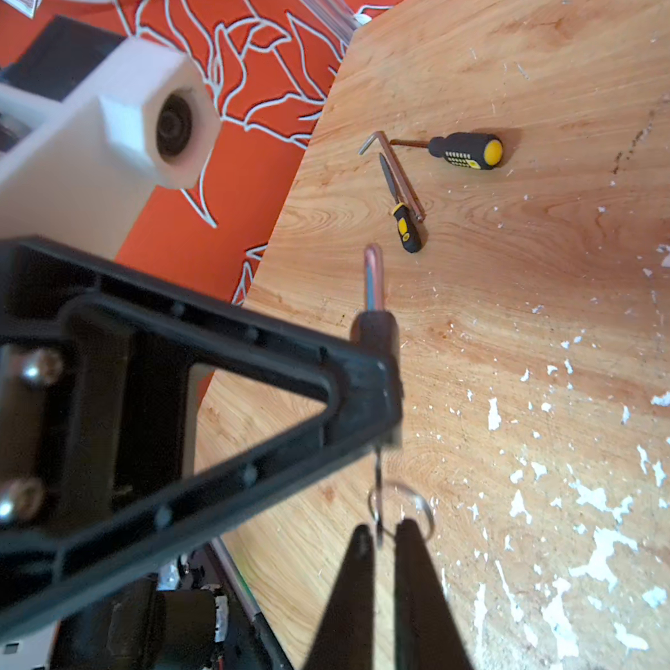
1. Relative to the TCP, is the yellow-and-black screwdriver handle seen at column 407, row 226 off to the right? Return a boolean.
true
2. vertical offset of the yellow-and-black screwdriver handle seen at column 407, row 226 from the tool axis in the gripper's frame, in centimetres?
down by 4.4 centimeters
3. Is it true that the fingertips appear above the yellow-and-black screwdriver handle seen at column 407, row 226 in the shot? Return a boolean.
false
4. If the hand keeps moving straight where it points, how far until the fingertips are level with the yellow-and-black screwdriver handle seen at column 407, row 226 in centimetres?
33.9 centimeters
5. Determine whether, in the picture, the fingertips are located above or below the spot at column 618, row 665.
above
